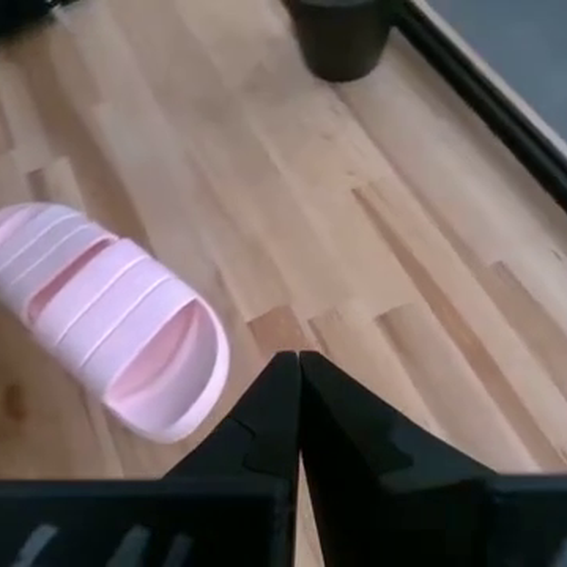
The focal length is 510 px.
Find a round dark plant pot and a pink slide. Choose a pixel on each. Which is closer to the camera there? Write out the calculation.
Round dark plant pot: pixel (340, 25), depth ≈ 44.7 cm
Pink slide: pixel (126, 325), depth ≈ 33.6 cm
Comparison: 33.6 < 44.7
Answer: pink slide
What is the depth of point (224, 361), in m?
0.348
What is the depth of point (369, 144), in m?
0.485
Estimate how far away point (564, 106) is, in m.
1.569
